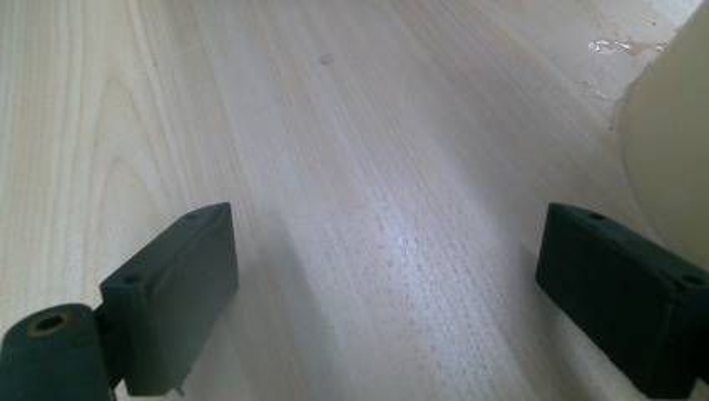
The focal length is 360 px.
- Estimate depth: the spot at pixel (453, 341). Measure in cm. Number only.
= 9.3
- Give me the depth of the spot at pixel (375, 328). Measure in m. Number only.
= 0.095
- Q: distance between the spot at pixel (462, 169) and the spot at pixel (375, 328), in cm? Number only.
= 5.7
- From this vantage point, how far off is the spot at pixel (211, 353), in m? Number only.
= 0.092
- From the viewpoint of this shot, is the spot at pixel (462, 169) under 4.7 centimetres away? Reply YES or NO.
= NO
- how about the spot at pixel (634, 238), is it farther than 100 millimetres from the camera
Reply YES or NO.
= NO
